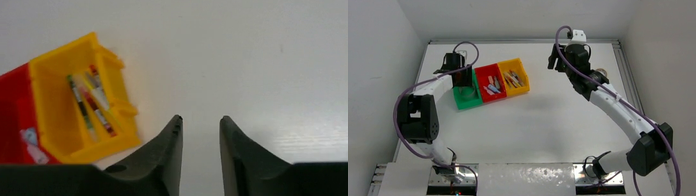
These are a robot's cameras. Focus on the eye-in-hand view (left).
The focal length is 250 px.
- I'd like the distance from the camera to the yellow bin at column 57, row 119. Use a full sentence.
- The distance between the lens and the yellow bin at column 57, row 119 is 38.2 cm.
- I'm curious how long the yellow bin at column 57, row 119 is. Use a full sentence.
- At its longest, the yellow bin at column 57, row 119 measures roughly 18.4 cm.
